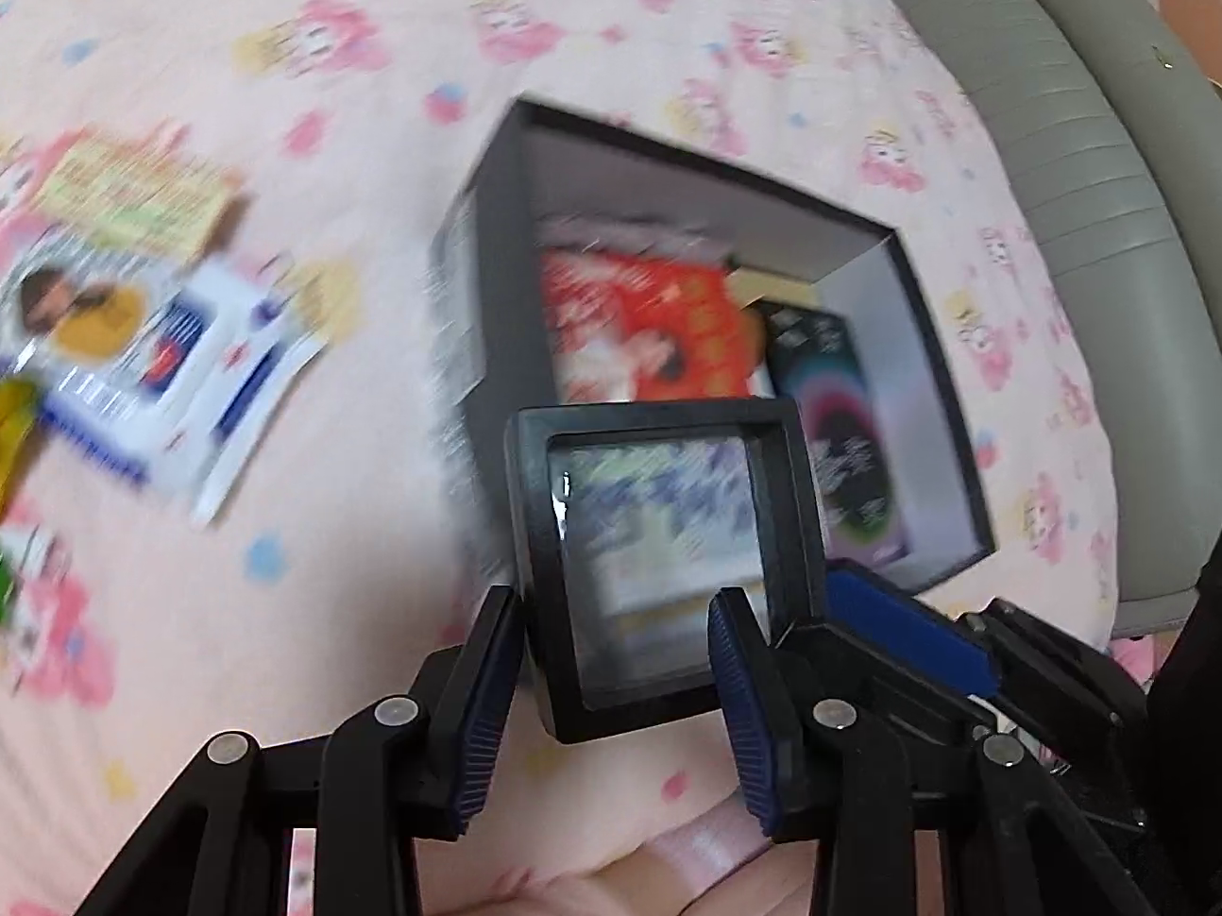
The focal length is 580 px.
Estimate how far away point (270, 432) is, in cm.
21.2
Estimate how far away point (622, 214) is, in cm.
29.7
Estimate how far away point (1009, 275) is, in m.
0.545
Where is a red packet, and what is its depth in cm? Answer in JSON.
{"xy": [639, 327], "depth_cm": 28.7}
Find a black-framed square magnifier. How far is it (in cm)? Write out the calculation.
Pixel: (639, 506)
Opposite edges: (654, 403), (686, 717)
Apparent size = √((686 − 654)² + (717 − 403)²) = 316 px
Real size ≈ 7.6 cm
Depth = focal length × real size ÷ apparent size = 580 × 7.6 ÷ 316 = 13.9 cm
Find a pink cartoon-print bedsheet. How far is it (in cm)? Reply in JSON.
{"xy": [324, 16], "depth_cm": 25.8}
